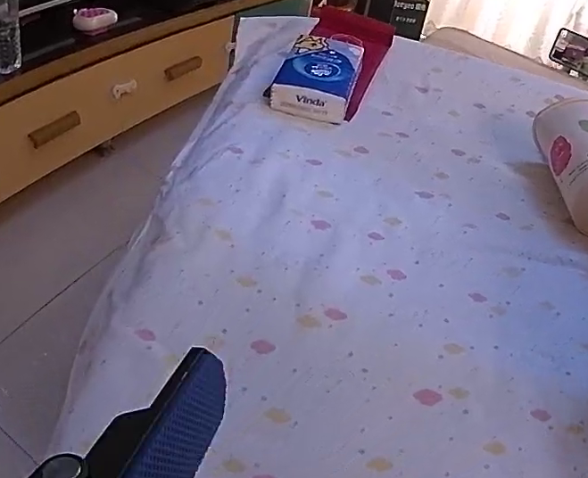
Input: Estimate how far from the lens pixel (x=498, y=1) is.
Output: About 2.552 metres
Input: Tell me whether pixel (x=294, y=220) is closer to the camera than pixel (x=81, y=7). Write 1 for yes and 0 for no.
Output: 1
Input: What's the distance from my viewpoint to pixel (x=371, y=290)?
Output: About 0.256 metres
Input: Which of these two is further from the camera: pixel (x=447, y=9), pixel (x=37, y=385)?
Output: Pixel (x=447, y=9)
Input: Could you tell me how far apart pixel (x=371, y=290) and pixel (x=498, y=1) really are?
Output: About 2.815 metres
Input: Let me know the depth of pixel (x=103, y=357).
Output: About 0.209 metres
